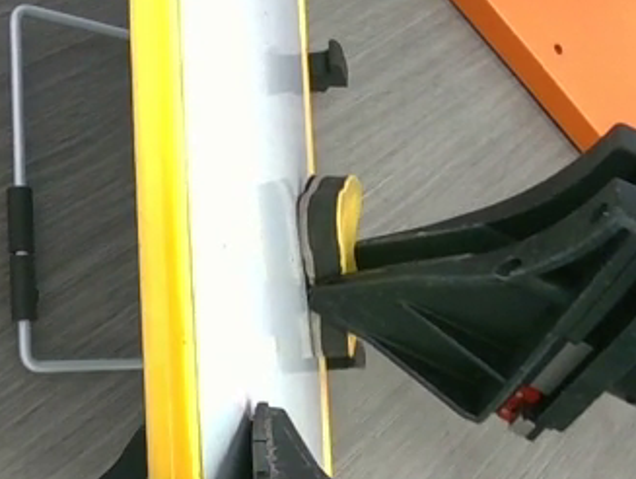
At what distance from the camera does pixel column 121, row 71 appear, in centimetres?

It's 35.5 cm away.

Which is farther out, pixel column 187, row 78 or pixel column 600, row 261?

Pixel column 600, row 261 is the more distant one.

Is pixel column 78, row 86 further back in the scene than pixel column 195, row 285? (yes/no)

yes

Give me the range from the camera to pixel column 30, row 293. [centimetres]

Approximately 30.2 cm.

